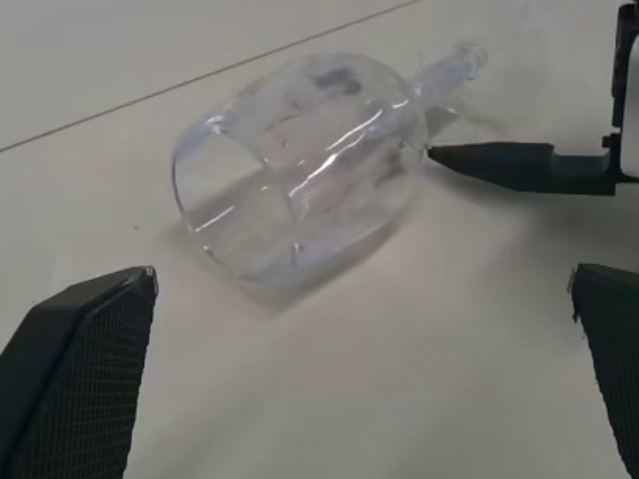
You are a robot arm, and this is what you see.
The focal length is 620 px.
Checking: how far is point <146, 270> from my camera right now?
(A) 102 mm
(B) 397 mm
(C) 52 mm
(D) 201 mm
A
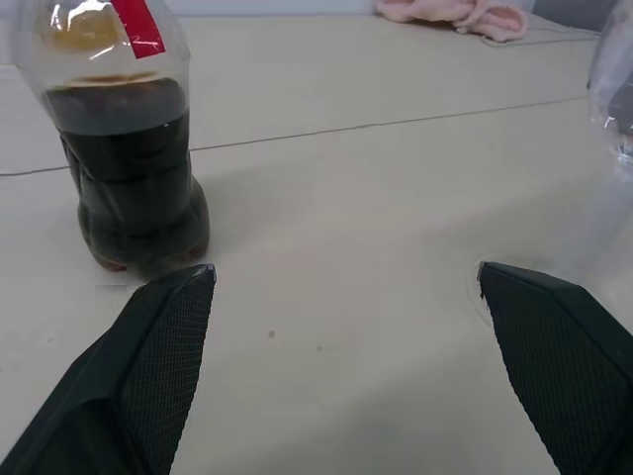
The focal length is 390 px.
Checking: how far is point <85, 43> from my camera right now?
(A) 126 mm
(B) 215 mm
A
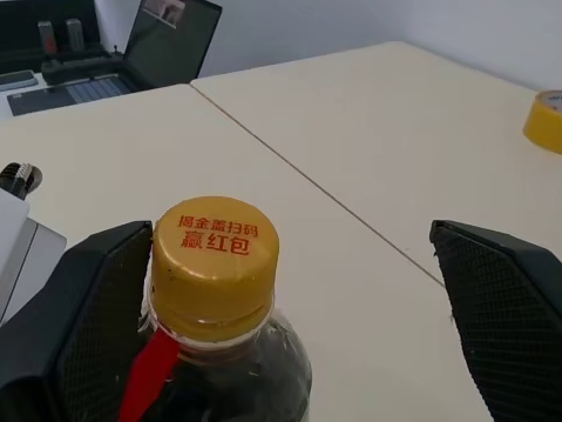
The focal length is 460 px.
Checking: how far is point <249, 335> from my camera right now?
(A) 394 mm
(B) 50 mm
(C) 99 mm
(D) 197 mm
C
